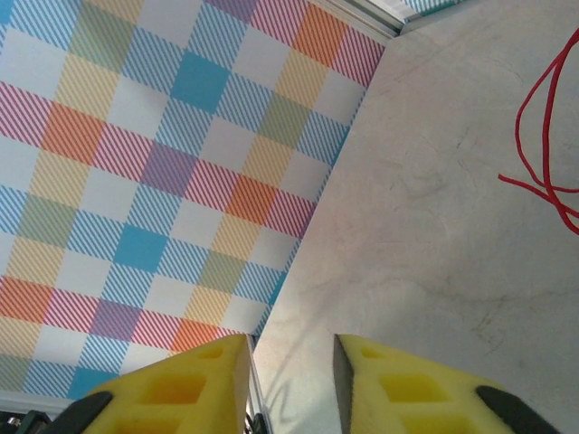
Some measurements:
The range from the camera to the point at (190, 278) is 30.2 in.
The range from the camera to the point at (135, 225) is 27.8 in.
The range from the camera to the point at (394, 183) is 19.7 in.
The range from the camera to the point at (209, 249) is 29.8 in.
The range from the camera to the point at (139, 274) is 29.1 in.
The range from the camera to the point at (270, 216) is 30.2 in.
